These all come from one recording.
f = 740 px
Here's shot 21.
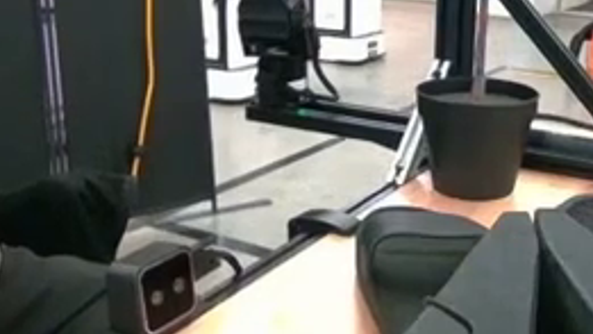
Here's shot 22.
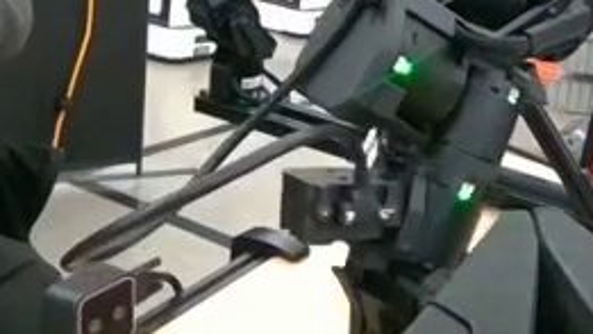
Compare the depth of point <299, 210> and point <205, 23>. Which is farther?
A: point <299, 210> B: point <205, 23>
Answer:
B
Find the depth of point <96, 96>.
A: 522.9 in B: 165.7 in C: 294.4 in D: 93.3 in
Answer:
D
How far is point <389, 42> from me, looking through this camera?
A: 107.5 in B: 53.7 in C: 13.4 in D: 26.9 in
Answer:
C
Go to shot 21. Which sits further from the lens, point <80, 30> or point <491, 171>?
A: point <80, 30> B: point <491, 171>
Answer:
A
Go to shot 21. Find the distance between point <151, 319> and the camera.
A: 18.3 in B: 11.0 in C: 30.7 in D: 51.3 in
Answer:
A
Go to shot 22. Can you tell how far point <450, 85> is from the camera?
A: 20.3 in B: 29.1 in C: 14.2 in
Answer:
C
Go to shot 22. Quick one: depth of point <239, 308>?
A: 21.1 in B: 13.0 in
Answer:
A
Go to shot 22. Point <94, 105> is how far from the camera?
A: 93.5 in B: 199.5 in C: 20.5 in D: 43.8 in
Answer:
A
